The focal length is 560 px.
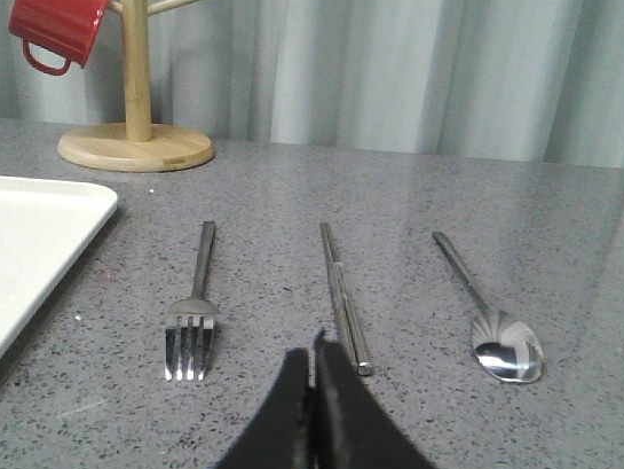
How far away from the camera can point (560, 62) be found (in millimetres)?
644

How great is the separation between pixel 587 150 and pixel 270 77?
0.39 metres

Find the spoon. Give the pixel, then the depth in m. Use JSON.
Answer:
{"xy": [491, 318], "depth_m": 0.324}

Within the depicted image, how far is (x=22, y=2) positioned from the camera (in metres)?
0.47

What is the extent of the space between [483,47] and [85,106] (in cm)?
45.9

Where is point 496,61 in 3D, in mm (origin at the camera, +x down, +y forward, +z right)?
(-197, 647, 210)

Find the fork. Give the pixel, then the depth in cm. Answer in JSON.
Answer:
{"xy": [197, 311], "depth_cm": 29.2}

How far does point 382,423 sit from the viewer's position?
8.3 centimetres

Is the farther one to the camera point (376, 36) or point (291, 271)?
point (376, 36)

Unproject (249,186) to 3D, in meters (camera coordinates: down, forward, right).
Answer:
(-0.044, 0.513, -0.057)

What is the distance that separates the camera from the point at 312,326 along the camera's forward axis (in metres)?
0.31

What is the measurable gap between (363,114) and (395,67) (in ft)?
0.21

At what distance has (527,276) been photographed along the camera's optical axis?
1.288 feet

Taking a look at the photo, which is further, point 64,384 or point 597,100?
point 597,100

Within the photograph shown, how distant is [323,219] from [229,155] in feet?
0.62

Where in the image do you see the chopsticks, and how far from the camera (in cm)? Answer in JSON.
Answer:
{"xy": [342, 296], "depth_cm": 34.2}

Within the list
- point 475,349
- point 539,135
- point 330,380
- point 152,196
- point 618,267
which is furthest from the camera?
point 539,135

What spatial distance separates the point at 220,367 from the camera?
270 millimetres

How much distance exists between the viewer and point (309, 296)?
0.34m

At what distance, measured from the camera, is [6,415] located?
22.9 centimetres
